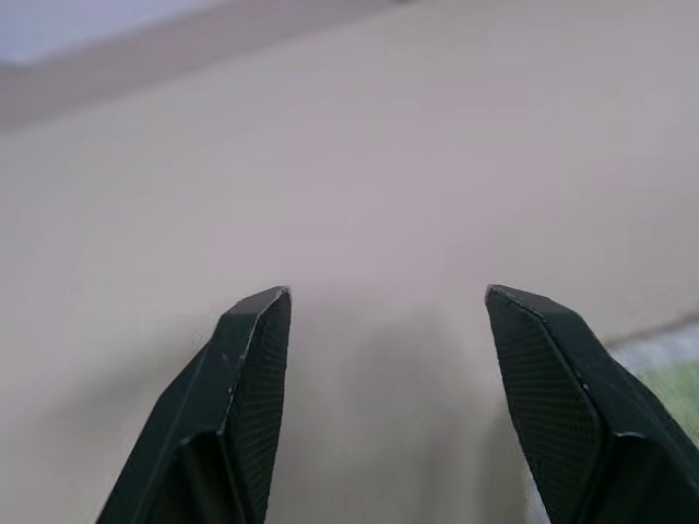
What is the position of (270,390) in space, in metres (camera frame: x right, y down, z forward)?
(-0.014, 0.023, 0.078)

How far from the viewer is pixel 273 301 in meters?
0.086

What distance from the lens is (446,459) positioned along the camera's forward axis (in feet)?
0.347

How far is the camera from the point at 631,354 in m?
0.113

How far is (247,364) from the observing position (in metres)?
0.068

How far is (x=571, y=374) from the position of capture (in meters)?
0.064

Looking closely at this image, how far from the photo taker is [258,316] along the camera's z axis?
0.255 feet

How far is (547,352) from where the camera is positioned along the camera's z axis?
7.0 cm

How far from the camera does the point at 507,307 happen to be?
0.089 metres

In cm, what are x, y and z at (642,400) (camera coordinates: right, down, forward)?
(4.2, 2.0, 6.1)

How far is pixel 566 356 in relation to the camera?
0.067 metres
